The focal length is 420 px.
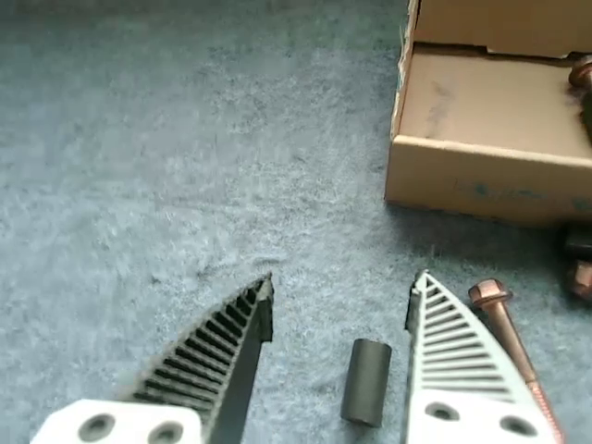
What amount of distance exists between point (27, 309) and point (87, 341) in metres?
0.05

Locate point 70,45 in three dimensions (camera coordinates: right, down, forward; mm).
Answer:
(-192, -150, 356)

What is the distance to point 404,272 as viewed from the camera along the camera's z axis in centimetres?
21.7

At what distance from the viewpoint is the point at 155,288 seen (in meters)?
0.23

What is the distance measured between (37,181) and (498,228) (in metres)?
0.29

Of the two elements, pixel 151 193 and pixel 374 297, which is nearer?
pixel 374 297

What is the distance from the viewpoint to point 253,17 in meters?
0.34

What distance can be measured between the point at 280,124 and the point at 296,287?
0.385ft

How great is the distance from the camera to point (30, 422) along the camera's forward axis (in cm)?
20.4

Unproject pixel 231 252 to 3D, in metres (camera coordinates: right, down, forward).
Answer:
(-0.036, 0.017, 0.236)

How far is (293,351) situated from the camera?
0.20 m

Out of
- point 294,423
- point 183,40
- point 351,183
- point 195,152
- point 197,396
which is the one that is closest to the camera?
point 197,396

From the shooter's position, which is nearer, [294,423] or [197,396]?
[197,396]

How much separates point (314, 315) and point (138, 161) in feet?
0.53

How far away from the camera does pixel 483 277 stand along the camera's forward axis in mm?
211

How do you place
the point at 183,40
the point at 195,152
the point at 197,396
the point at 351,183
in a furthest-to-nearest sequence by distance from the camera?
the point at 183,40 > the point at 195,152 > the point at 351,183 > the point at 197,396

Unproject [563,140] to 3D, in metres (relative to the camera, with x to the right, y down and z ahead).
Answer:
(0.156, -0.048, 0.243)

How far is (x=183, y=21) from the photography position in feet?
1.16

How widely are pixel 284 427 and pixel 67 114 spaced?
271mm

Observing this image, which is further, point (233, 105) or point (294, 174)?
point (233, 105)

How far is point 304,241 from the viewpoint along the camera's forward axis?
9.22 inches

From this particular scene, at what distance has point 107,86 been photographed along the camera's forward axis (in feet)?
1.06

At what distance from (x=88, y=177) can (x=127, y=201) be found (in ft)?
0.13
